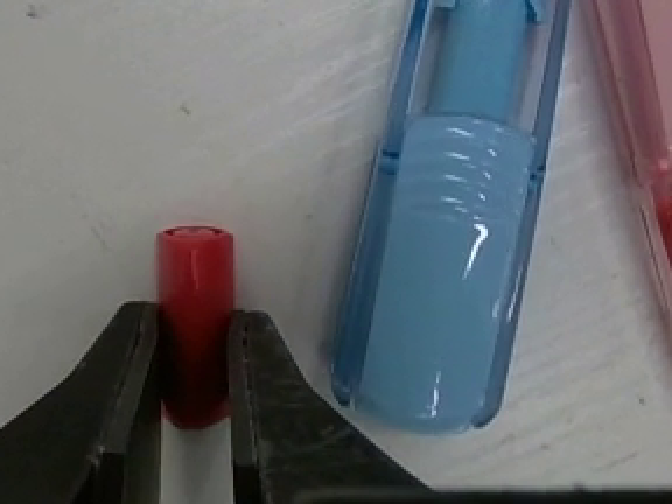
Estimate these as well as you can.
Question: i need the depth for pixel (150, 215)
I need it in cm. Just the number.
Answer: 14.4

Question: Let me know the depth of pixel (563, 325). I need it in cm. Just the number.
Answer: 15.3

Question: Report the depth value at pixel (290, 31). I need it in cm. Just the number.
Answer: 13.9

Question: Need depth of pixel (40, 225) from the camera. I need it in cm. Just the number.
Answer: 14.4

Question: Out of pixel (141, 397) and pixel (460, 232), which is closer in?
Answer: pixel (141, 397)

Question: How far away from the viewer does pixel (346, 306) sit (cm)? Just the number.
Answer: 14.1

